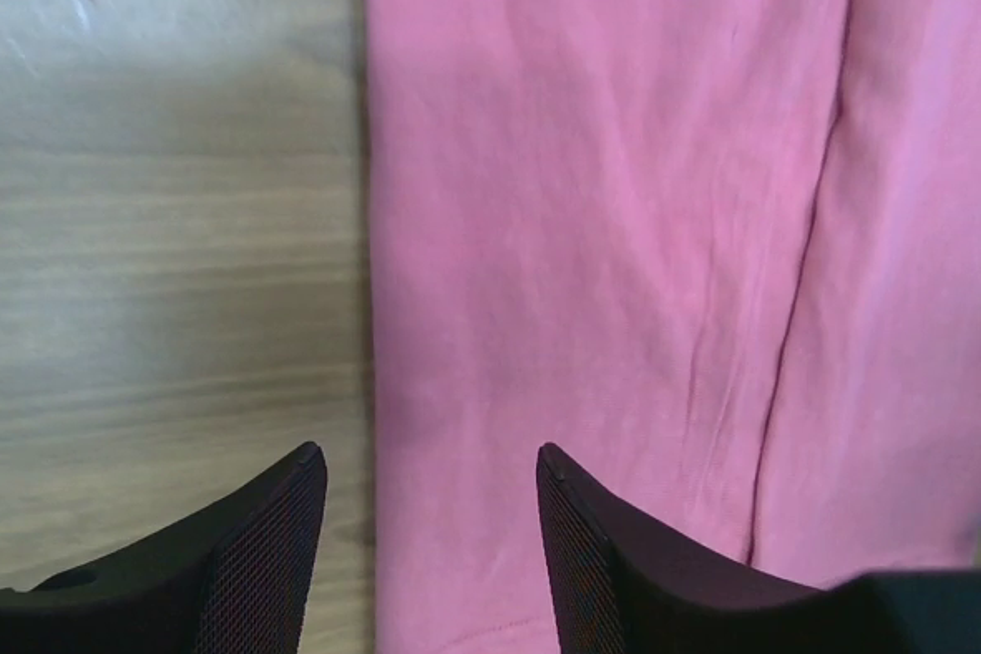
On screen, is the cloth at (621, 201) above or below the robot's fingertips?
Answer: above
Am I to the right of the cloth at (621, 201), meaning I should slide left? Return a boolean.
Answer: false
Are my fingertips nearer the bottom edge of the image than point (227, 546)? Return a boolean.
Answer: false
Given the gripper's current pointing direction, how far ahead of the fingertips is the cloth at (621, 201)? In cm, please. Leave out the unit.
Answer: 7.4
